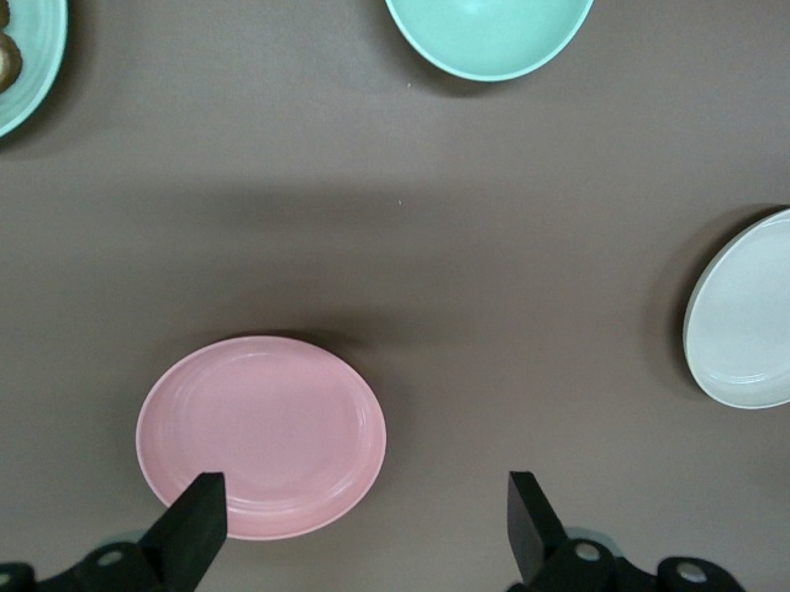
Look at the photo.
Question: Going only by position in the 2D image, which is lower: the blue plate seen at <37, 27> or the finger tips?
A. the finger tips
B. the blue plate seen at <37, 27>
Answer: A.

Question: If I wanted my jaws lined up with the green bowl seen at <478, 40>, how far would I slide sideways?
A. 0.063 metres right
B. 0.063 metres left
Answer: A.

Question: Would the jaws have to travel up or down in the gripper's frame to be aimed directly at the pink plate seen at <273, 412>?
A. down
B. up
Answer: A.

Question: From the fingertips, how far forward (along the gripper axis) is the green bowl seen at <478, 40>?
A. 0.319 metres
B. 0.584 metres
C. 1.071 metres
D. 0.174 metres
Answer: D.

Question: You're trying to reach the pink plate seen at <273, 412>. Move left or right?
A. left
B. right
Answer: A.

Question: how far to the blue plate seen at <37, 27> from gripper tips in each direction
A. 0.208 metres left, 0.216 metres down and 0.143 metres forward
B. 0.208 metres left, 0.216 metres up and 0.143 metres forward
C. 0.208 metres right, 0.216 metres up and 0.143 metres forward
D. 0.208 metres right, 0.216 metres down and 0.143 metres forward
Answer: B.

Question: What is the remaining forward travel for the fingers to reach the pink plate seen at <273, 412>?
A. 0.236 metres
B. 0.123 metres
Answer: A.

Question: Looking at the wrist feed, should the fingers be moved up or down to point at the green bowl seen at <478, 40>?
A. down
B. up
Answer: B.

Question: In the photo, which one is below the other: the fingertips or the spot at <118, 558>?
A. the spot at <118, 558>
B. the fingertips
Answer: A.

